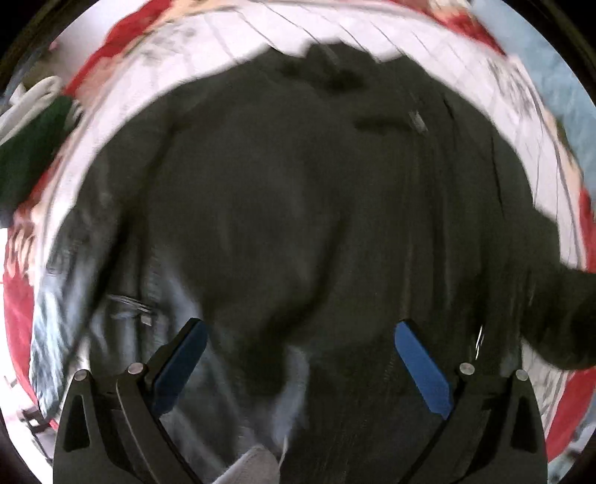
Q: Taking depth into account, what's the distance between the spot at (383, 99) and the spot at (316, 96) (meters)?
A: 0.058 meters
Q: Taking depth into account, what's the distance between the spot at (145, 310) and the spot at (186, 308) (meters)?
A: 0.040 meters
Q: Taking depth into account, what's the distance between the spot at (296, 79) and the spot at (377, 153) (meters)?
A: 0.103 meters
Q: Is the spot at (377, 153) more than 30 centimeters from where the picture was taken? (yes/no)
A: no
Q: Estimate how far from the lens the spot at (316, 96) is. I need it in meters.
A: 0.157 meters
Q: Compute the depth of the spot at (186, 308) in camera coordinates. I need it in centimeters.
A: 13.1 centimeters
